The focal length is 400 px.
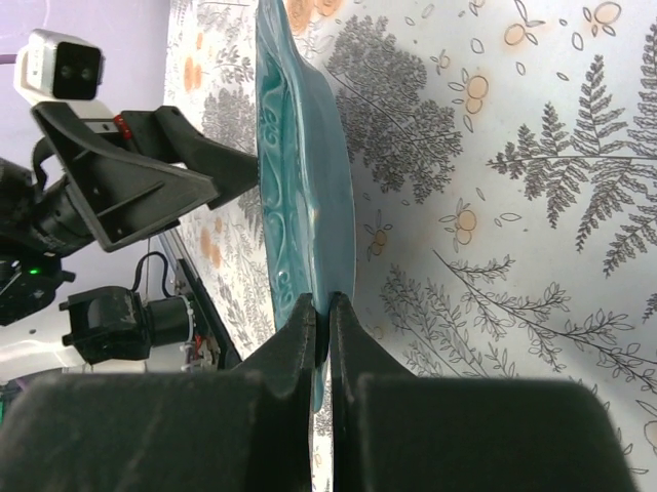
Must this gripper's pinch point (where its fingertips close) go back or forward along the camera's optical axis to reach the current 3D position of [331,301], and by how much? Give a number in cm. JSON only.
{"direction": "back", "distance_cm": 1.9}

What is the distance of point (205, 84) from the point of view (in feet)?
1.537

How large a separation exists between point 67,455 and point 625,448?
0.582 ft

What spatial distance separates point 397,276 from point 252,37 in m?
0.268

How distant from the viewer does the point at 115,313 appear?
46.8 cm

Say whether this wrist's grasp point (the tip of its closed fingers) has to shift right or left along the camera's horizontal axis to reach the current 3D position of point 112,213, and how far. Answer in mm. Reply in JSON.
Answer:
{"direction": "left", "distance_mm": 140}

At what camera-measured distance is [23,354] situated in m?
0.423

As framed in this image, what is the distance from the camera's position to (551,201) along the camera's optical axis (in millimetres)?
157

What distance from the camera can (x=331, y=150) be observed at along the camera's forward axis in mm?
132

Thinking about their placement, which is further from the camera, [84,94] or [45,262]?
[45,262]

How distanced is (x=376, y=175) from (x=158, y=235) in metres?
0.583

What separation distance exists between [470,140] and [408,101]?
1.86 inches

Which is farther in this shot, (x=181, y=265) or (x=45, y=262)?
(x=181, y=265)

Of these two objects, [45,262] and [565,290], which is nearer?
[565,290]

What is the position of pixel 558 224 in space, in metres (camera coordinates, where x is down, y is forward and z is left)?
(-0.010, 0.155, -0.089)

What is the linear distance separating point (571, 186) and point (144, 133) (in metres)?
0.313

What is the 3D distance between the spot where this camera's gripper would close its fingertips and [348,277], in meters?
0.018

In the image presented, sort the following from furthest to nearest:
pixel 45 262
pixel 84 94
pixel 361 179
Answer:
pixel 45 262
pixel 84 94
pixel 361 179

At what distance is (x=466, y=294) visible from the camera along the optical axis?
19.3 centimetres

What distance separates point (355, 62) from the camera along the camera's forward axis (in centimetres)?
24.7

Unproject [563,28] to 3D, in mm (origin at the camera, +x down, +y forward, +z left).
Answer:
(-83, 149, -87)

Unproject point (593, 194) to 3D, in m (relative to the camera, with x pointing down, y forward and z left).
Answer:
(-0.020, 0.145, -0.096)

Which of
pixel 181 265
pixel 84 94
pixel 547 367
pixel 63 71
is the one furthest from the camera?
pixel 181 265

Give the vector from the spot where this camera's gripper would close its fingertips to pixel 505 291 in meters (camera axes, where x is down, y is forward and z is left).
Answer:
(-0.001, 0.027, -0.079)

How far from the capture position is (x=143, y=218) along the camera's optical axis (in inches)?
10.46

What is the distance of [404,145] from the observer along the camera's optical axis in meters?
0.218

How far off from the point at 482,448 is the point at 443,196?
180mm
